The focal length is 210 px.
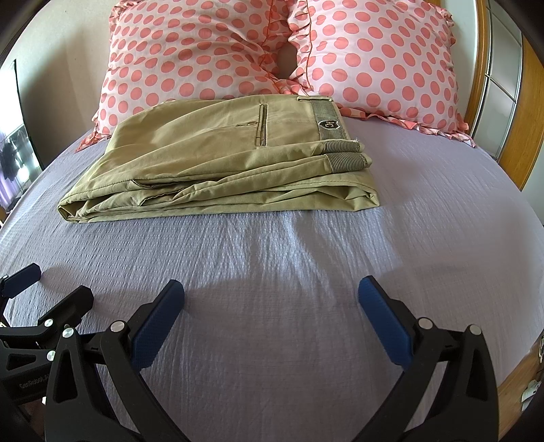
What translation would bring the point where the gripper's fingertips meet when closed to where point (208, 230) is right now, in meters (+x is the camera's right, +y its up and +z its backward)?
(-0.047, 0.030, -0.016)

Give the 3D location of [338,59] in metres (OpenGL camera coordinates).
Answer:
(0.118, 0.284, -0.274)

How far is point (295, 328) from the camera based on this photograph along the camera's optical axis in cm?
9.7

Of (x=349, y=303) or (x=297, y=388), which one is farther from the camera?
(x=349, y=303)

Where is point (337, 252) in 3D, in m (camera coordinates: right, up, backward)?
(0.042, -0.020, -0.129)

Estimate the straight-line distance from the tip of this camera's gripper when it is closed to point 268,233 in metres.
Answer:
0.031

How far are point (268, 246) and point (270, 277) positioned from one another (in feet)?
0.074

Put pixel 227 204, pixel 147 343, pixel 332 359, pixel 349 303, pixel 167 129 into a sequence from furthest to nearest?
pixel 167 129, pixel 227 204, pixel 349 303, pixel 332 359, pixel 147 343

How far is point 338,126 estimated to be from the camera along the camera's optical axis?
0.215 m

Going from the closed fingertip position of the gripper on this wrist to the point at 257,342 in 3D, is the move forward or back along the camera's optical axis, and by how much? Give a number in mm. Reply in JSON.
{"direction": "back", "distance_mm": 37}

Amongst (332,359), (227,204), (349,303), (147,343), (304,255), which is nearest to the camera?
(147,343)

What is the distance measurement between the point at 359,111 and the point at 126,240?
0.386 m

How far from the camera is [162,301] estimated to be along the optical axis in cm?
8.4

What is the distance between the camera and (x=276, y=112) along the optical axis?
24.5 centimetres

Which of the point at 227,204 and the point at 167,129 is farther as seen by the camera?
the point at 167,129

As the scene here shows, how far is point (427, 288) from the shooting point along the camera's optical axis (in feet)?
0.341

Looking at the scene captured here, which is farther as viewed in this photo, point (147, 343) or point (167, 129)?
point (167, 129)

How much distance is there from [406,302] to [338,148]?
0.406 feet

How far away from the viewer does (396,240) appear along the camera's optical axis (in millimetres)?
133

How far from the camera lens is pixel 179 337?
3.64 inches

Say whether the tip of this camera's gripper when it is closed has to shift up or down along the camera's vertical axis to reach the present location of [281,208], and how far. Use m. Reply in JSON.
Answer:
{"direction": "up", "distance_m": 0.045}

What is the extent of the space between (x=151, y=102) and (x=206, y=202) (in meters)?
0.315

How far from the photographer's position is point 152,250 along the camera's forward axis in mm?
132

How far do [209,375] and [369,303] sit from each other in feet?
0.290

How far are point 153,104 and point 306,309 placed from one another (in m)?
0.414

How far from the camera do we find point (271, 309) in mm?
105

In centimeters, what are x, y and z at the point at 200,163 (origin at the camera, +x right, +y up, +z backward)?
(-5.7, 4.6, -15.7)
